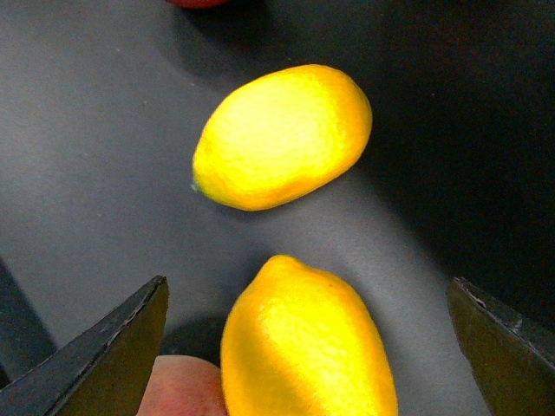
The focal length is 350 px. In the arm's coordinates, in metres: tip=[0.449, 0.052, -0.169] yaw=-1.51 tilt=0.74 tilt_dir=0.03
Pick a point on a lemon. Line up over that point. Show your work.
Lemon: pixel (309, 342)
Where the gripper would land: (296, 289)
Error right in the image ≈ 0.004 m
Error up in the image ≈ -0.017 m
Image right, in the arm's axes = (cos(yaw), sin(yaw)) = (cos(-1.51), sin(-1.51)) = (0.061, -0.998)
Image up, in the arm's axes = (-sin(yaw), cos(yaw)) = (0.998, 0.061)
Move = error right × image right + error up × image up = 0.004 × (0.061, -0.998) + (-0.017) × (0.998, 0.061) = (-0.017, -0.005) m
Target = tip + move = (0.449, 0.052) + (-0.017, -0.005) = (0.432, 0.047) m
Length of the move = √((-0.017)² + (-0.005)²) = 0.018 m
Lined up before the move (within 0.02 m)? 0.018 < 0.02, so yes
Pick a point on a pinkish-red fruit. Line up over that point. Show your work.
Pinkish-red fruit: pixel (177, 386)
Where the gripper would land: (296, 289)
Error right in the image ≈ -0.042 m
Error up in the image ≈ -0.035 m
Image right, in the arm's axes = (cos(yaw), sin(yaw)) = (cos(-1.51), sin(-1.51)) = (0.061, -0.998)
Image up, in the arm's axes = (-sin(yaw), cos(yaw)) = (0.998, 0.061)
Move = error right × image right + error up × image up = -0.042 × (0.061, -0.998) + (-0.035) × (0.998, 0.061) = (-0.037, 0.040) m
Target = tip + move = (0.449, 0.052) + (-0.037, 0.040) = (0.412, 0.092) m
Length of the move = √((-0.037)² + 0.040²) = 0.054 m
Lined up before the move (within 0.02 m)? 0.054 ≥ 0.02, so no
